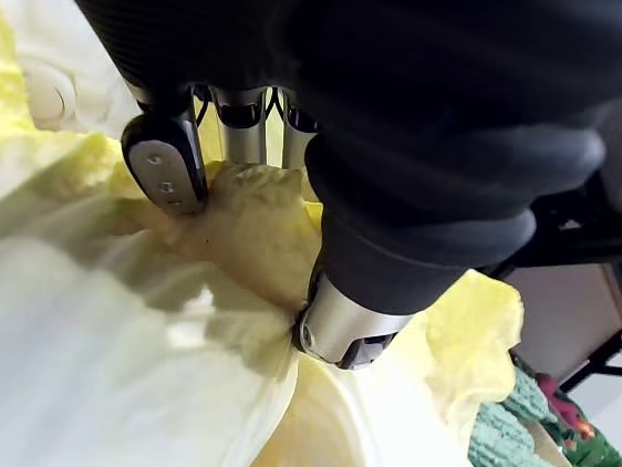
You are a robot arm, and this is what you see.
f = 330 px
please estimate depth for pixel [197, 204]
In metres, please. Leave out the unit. 0.119
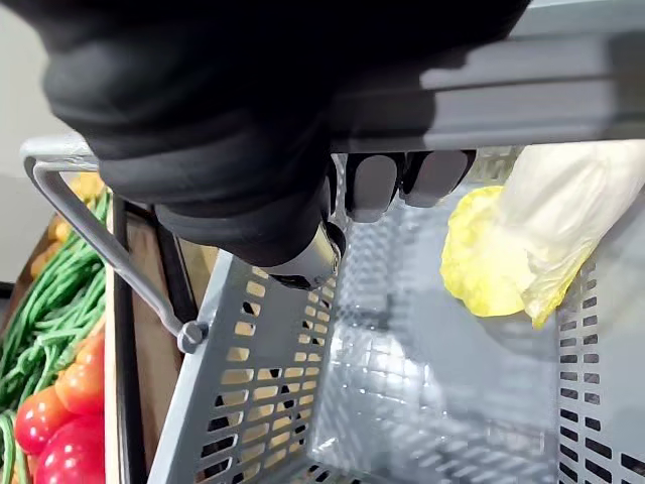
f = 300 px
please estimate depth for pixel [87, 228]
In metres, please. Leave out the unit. 0.133
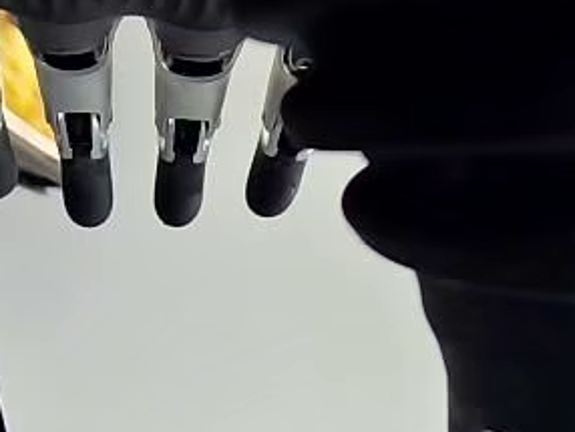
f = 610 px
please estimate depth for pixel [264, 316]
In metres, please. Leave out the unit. 1.108
